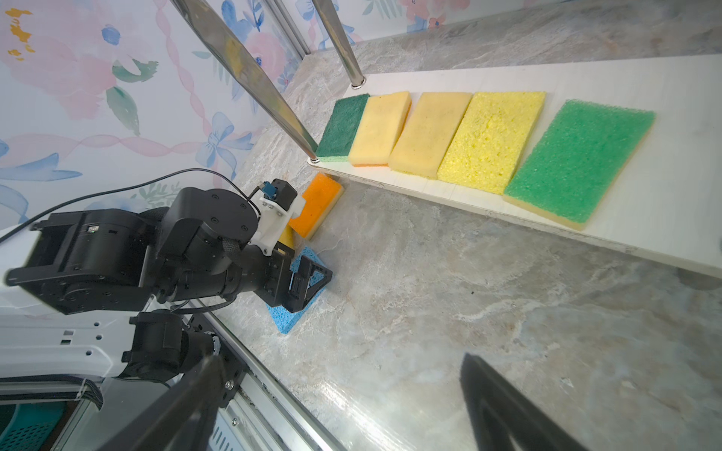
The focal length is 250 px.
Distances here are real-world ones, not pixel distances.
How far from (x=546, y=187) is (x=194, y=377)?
0.303 metres

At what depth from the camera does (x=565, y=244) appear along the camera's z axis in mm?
287

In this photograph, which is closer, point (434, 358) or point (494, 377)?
point (494, 377)

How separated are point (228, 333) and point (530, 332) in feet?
1.551

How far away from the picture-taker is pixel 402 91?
1.273ft

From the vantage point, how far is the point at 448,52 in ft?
1.634

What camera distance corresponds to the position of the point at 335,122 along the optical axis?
1.443ft

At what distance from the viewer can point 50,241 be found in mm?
209

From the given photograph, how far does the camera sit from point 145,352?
1.160 ft

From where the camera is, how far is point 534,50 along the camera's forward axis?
40.6 centimetres

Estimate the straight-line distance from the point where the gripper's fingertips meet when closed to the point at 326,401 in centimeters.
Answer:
30.6

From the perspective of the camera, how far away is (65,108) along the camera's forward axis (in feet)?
1.524

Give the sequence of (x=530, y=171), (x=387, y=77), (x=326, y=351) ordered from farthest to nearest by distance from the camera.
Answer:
1. (x=387, y=77)
2. (x=326, y=351)
3. (x=530, y=171)

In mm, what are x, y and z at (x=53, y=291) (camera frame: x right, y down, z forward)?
(-227, 49, 199)

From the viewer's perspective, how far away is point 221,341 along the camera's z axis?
46.8cm

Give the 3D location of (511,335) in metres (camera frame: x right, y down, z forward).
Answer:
(0.188, 0.114, 0.279)

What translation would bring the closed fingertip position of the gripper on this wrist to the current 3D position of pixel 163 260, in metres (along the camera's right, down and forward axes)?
(-0.164, -0.020, 0.140)

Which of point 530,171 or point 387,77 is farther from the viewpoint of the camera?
point 387,77

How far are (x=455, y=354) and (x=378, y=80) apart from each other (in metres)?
0.425

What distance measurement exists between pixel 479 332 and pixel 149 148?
72.1 cm

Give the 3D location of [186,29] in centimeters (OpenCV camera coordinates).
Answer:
(-35.7, -42.6, 58.3)

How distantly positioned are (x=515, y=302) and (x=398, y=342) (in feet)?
0.476

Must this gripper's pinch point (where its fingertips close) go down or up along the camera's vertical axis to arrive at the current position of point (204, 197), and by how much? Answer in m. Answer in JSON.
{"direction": "up", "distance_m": 0.075}

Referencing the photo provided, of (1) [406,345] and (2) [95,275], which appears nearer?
(2) [95,275]

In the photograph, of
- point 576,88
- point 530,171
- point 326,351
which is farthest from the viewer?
point 326,351

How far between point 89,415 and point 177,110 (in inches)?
27.31

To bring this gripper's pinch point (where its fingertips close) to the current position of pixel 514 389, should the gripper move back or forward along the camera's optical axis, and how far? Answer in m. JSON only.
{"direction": "back", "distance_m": 0.023}
